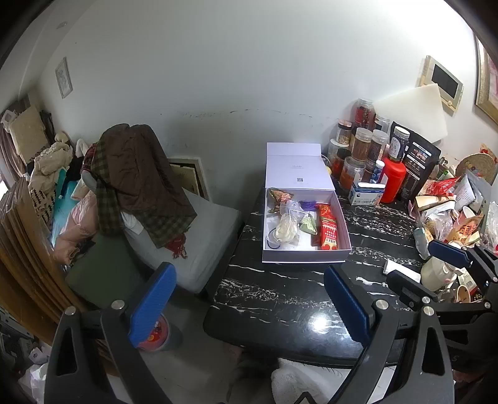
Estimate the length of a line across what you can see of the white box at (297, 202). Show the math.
True span ~ 23.1 cm
Opposite edges: (264, 202), (339, 203)
Apparent span = sqrt((339 - 264)**2 + (203 - 202)**2) = 75 px
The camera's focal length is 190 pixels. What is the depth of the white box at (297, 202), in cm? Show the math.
Depth = focal length * true span / apparent span = 190 * 23.1 / 75 = 58.5 cm
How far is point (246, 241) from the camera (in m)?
0.523
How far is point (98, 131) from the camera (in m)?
1.116
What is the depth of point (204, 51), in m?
0.588
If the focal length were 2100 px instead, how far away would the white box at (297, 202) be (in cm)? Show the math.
Depth = focal length * true span / apparent span = 2100 * 23.1 / 75 = 646.8 cm
